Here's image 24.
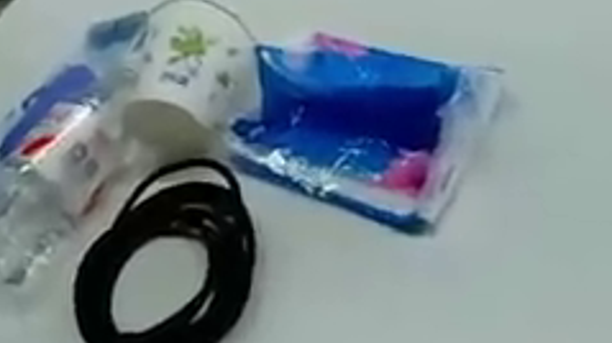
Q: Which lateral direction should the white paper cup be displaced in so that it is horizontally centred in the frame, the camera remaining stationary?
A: right
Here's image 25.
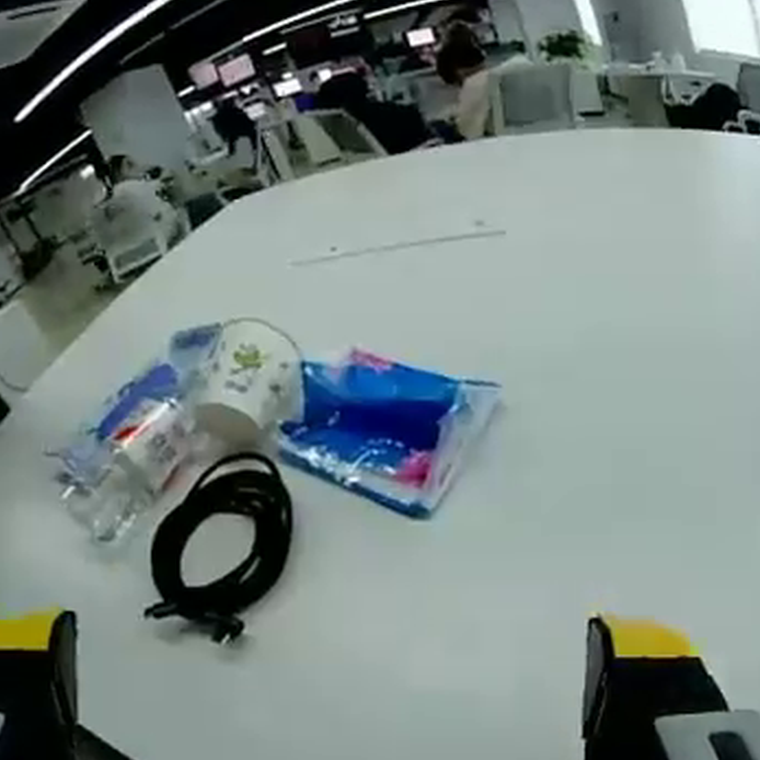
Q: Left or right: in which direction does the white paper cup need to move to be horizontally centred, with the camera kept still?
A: right
